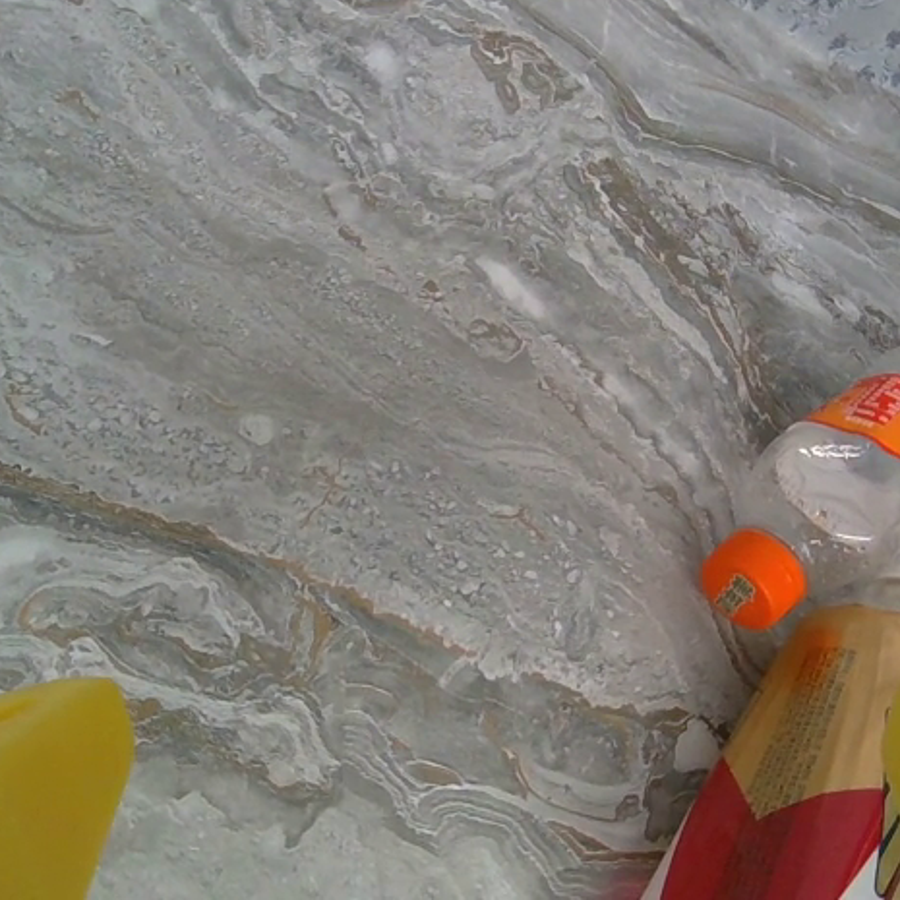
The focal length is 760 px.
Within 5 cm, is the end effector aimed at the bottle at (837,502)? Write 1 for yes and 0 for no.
0

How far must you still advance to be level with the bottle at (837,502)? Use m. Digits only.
0.16

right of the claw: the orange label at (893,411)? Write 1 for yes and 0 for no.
1

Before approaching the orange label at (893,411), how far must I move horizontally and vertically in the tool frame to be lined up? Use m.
right: 0.14; down: 0.04

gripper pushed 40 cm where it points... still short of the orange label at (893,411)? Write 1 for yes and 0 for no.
0

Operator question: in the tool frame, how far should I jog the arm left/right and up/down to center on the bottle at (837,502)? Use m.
right: 0.11; down: 0.06

